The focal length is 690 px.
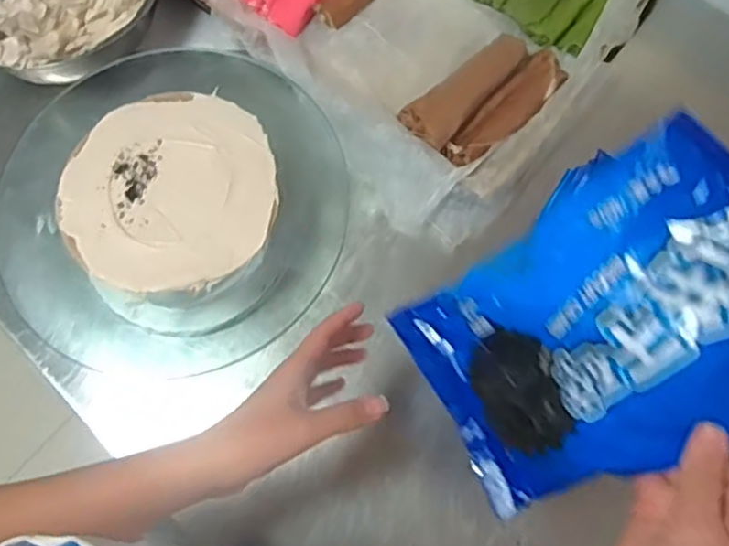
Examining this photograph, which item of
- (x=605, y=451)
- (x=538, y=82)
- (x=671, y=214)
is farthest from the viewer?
(x=538, y=82)

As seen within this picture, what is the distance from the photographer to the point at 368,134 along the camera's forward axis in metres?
0.713

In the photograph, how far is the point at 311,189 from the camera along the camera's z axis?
0.628m

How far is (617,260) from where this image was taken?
364mm

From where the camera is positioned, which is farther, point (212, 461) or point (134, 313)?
point (134, 313)

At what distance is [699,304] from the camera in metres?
0.350

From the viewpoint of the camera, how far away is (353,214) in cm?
73.0

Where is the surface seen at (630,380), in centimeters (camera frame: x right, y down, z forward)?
(13.5, 5.3, 37.8)

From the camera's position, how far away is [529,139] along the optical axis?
0.715 m

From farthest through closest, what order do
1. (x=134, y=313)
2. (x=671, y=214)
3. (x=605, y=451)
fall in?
(x=134, y=313), (x=605, y=451), (x=671, y=214)

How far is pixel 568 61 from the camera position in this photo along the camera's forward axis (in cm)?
75.6

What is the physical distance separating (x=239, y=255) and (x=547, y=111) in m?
0.362

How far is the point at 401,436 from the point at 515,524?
118 millimetres

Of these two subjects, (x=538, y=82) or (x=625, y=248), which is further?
(x=538, y=82)

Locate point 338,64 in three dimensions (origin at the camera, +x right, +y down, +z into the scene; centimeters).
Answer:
(-3.0, -23.7, 75.9)

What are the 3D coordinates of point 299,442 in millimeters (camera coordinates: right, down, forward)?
(-40, 100, 430)

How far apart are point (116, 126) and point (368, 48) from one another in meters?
0.306

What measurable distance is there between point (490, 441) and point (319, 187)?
0.871 feet

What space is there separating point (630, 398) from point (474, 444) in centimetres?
15.0

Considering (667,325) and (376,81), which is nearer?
(667,325)

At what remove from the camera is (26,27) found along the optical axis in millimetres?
718

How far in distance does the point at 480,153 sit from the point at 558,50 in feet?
0.562

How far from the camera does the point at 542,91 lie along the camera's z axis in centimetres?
72.6
